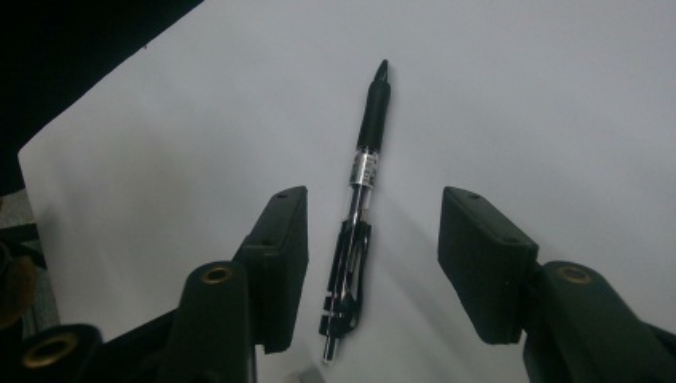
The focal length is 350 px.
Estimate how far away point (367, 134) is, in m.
0.17
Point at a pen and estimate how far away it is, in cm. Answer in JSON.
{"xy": [338, 323], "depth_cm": 14.4}
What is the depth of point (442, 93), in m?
0.18
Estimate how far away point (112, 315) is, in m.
0.18
